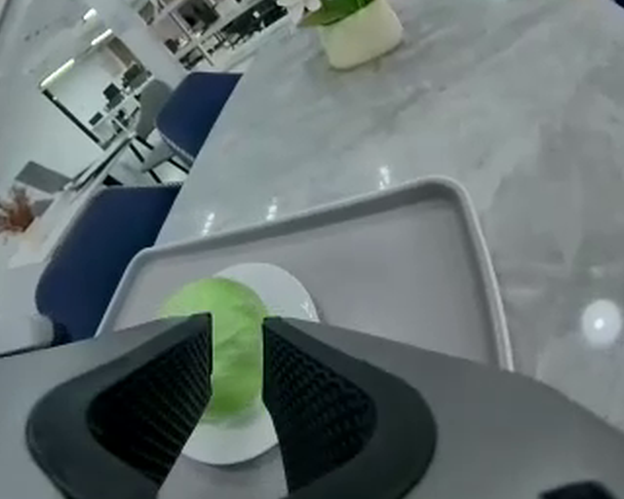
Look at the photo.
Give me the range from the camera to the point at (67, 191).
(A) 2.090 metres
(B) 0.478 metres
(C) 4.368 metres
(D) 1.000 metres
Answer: (D) 1.000 metres
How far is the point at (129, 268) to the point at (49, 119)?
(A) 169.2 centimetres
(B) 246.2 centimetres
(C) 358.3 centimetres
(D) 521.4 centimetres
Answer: (D) 521.4 centimetres
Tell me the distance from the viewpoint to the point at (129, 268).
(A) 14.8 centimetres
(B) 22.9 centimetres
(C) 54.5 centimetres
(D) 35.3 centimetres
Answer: (D) 35.3 centimetres
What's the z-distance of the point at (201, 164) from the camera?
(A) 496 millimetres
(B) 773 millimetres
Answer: (A) 496 millimetres
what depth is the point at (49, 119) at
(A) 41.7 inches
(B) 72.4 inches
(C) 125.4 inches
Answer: (C) 125.4 inches
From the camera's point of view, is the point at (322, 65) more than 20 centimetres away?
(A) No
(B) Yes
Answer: (B) Yes
